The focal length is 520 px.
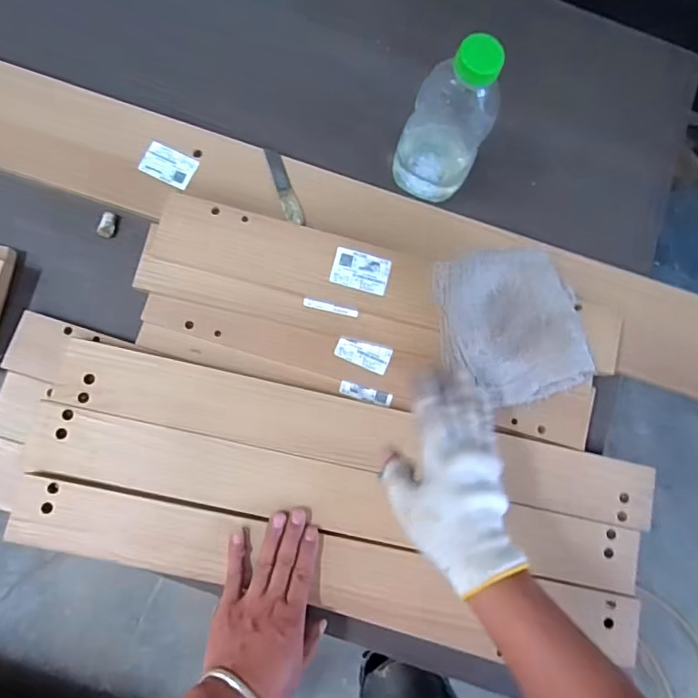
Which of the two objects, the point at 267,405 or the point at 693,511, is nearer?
the point at 267,405

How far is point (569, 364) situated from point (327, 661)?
0.952 meters

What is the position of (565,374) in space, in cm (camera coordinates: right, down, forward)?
(22.6, 2.6, 53.6)

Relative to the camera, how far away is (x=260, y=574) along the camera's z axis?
510 mm

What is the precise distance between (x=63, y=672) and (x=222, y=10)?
1267mm

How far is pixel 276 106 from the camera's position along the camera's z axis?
2.322ft

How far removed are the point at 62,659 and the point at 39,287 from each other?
91.3cm

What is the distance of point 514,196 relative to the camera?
2.170 ft

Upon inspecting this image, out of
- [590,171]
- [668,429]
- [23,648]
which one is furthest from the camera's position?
[668,429]

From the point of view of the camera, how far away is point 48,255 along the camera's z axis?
0.601 m

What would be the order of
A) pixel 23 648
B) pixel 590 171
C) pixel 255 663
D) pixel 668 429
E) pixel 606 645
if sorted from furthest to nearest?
pixel 668 429, pixel 23 648, pixel 590 171, pixel 606 645, pixel 255 663

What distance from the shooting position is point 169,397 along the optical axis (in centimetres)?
55.0

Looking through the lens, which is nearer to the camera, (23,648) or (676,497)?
(23,648)

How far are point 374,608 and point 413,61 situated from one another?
669 mm

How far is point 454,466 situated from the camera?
0.417 meters

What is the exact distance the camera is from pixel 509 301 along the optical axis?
54.6cm

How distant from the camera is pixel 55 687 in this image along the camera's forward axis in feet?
3.547

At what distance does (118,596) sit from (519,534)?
0.943 metres

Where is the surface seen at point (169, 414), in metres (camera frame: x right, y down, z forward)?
(-0.190, 0.069, 0.549)

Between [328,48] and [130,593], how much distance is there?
112.6 cm

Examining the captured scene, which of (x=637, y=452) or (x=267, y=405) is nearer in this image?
(x=267, y=405)

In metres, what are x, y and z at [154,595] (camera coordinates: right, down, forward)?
(-0.422, 0.536, 1.128)

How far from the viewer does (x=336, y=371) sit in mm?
577
